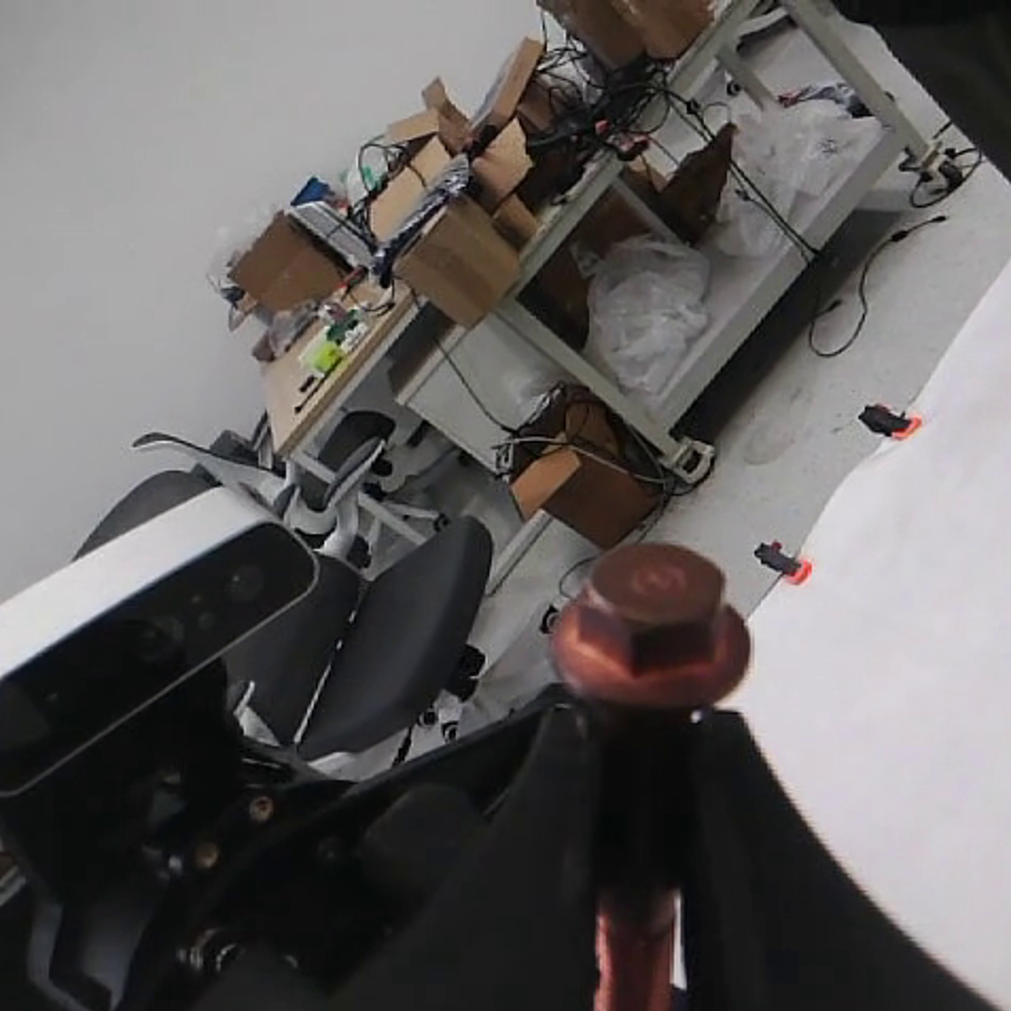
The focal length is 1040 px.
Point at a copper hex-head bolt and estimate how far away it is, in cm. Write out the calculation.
Location: (651, 636)
Endpoints: (556, 627), (745, 627)
Size in pixels = 745 - 556 = 189 px
Physical size ≈ 1.8 cm
Depth = focal length · physical size / size in pixels = 1040 · 1.8 / 189 = 9.9 cm
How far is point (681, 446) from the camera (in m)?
2.72
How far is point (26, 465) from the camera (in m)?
3.55
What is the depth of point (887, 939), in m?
0.07
